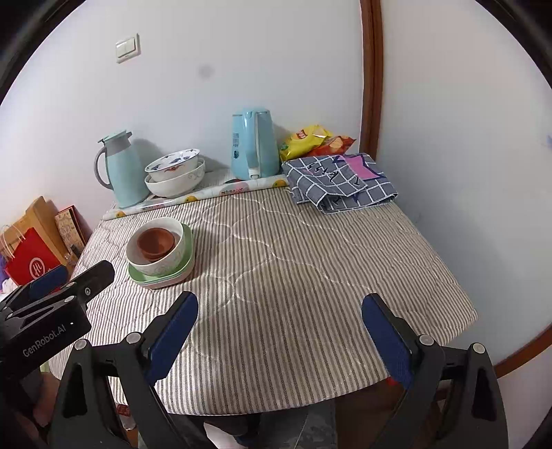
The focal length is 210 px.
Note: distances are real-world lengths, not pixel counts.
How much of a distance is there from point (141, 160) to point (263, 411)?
0.788m

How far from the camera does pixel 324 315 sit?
11.78 inches

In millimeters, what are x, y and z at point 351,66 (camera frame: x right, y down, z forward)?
(249, -589, 535)

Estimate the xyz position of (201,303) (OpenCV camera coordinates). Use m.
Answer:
(-0.128, 0.112, 0.319)

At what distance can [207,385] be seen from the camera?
0.220 m

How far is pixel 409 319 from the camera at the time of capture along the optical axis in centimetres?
27.7

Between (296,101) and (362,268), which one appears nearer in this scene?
(362,268)

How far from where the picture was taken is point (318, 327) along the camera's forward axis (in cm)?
28.5

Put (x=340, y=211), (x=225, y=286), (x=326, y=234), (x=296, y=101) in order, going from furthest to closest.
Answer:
(x=296, y=101) > (x=340, y=211) > (x=326, y=234) > (x=225, y=286)

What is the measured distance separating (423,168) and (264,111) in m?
0.477

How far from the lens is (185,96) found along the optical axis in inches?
20.24

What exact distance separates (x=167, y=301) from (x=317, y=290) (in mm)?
259

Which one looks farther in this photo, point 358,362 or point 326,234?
point 326,234

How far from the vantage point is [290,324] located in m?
0.292

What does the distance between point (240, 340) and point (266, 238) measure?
21.3 cm

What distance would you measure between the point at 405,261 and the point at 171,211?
1.878ft

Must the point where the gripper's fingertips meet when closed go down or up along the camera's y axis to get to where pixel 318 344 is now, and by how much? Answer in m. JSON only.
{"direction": "down", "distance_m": 0.116}

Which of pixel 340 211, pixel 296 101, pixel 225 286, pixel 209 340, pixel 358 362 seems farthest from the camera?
pixel 296 101

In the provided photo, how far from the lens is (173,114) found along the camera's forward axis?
540mm

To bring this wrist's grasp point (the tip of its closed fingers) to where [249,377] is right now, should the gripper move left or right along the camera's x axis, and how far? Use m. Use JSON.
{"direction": "left", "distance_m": 0.042}

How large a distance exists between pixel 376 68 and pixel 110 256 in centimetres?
97.9

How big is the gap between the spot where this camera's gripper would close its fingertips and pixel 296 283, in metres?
0.221

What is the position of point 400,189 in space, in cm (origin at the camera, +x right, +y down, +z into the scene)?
(40.6, -15.6, 62.8)

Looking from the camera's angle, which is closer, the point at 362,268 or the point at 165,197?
the point at 362,268

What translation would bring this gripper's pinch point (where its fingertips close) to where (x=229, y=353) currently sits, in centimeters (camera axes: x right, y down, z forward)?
(-7.2, 12.8, 12.9)

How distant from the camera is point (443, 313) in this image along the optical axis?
27.0cm

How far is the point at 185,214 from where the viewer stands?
505 mm
